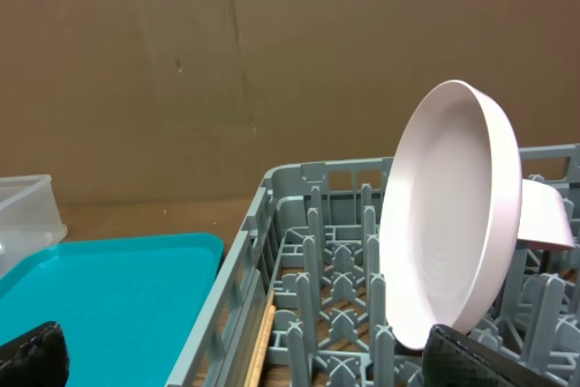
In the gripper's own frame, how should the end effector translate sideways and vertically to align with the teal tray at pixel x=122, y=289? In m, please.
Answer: Aligning the claw with the teal tray at pixel x=122, y=289 in the gripper's frame takes 0.151 m to the left and 0.213 m down.
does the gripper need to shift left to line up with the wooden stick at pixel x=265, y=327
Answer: no
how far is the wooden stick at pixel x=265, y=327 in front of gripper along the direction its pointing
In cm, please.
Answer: 18.0 cm or so.
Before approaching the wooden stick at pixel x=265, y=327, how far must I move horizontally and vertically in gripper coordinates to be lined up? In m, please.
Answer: Move 0.018 m to the right and 0.159 m down.
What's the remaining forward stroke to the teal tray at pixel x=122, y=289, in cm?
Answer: 30.5 cm more.
